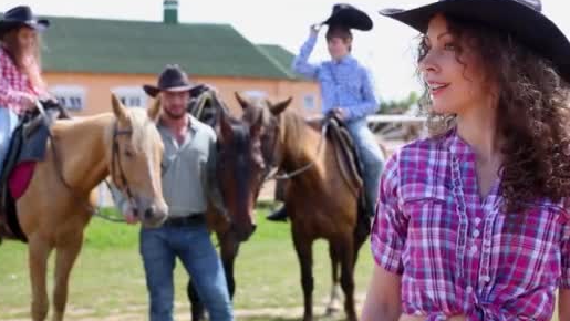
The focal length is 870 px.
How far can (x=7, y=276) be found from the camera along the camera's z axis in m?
10.8

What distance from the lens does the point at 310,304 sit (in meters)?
7.18

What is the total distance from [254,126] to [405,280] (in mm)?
4408

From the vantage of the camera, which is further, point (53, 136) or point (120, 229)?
point (120, 229)

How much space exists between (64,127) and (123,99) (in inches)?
877

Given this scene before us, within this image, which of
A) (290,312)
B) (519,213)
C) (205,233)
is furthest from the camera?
(290,312)

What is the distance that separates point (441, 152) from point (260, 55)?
29.9 metres

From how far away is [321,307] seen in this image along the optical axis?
885 centimetres

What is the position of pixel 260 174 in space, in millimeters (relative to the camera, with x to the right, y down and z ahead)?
(-177, 100, 6321)

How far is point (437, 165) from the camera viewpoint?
6.75ft

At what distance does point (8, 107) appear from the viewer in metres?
6.47

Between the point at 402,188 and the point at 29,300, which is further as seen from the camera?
the point at 29,300

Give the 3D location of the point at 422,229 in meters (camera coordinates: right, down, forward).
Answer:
(0.32, 0.16, 2.01)

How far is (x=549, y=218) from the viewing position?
1.97m

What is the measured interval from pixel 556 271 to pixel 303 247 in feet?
17.8

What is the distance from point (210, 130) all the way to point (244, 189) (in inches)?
20.7

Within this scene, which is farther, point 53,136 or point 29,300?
point 29,300

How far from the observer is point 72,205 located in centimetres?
623

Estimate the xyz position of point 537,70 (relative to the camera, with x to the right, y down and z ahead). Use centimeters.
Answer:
(60, -21, 207)

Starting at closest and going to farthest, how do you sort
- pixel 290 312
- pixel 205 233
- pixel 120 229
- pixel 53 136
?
pixel 205 233 → pixel 53 136 → pixel 290 312 → pixel 120 229

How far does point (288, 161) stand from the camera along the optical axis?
23.4 ft

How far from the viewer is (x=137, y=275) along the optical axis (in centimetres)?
1070

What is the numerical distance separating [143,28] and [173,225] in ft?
91.5
